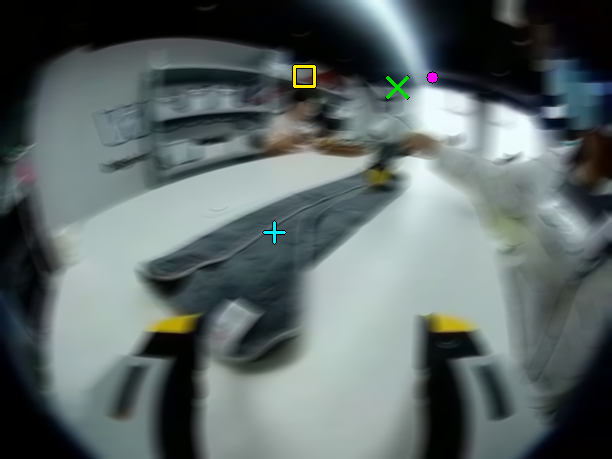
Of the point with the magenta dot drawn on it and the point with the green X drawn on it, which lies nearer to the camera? The point with the magenta dot drawn on it is nearer.
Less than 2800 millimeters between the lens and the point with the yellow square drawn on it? No.
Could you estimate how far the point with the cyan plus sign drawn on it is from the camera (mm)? 339 millimeters.
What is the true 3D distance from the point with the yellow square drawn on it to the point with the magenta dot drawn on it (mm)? They're about 3542 millimeters apart.
